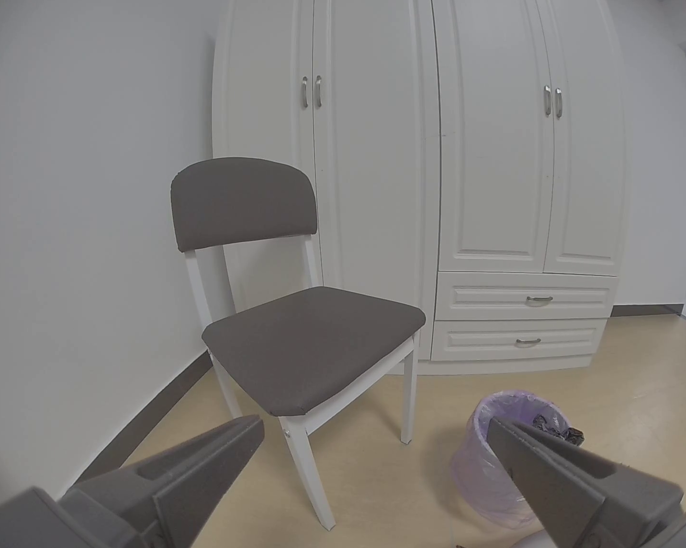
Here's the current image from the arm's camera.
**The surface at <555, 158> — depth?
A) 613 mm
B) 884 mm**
A

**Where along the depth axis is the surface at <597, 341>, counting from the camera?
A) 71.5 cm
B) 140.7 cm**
A

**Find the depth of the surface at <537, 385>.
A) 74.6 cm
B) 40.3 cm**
A

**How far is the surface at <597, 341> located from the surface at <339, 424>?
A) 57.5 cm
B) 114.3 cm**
B

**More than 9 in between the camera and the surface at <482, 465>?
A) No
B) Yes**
B

